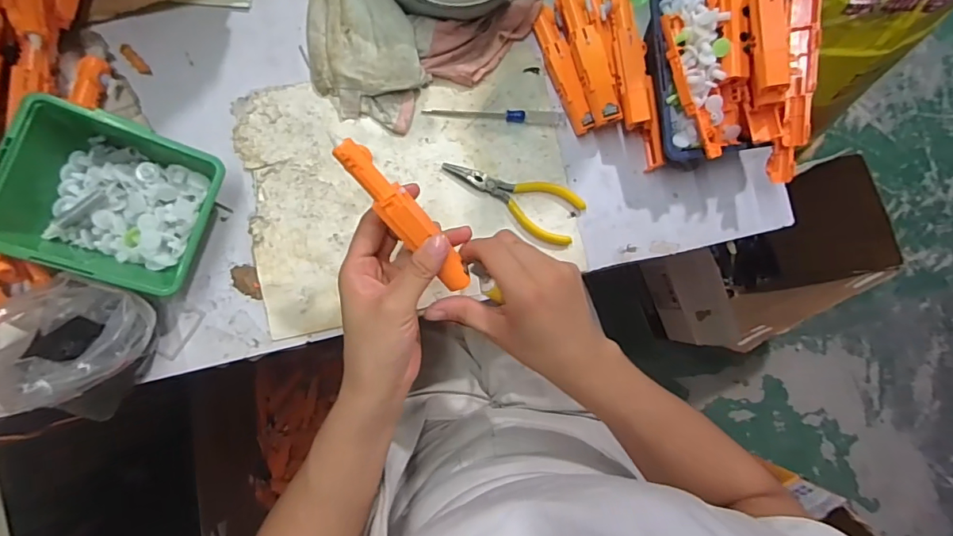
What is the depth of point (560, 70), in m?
0.418
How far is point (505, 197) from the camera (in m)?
0.420
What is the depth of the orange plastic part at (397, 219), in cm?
30.5
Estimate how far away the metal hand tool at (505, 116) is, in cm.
42.6
